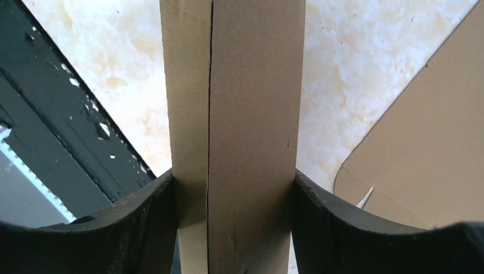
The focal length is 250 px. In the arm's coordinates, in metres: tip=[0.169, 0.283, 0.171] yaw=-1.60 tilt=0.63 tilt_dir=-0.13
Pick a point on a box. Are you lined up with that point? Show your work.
Box: pixel (417, 157)
Where the gripper would land, going straight down: (235, 172)
Error right in the image ≈ 0.252 m
Error up in the image ≈ -0.044 m (measured in the arm's xy plane; from this camera angle, the point appears above the landing spot)
Image right, in the arm's axes = (cos(yaw), sin(yaw)) = (cos(-1.60), sin(-1.60)) = (-0.029, -1.000)
Image up, in the arm's axes = (-sin(yaw), cos(yaw)) = (1.000, -0.029)
Move = error right * image right + error up * image up = 0.252 * (-0.029, -1.000) + (-0.044) * (1.000, -0.029) = (-0.051, -0.251) m
Goal = tip + move = (0.169, 0.283) + (-0.051, -0.251) = (0.118, 0.032) m
Length of the move = sqrt((-0.051)^2 + (-0.251)^2) = 0.256 m
Lined up (within 0.02 m)? 0.256 >= 0.02, so no
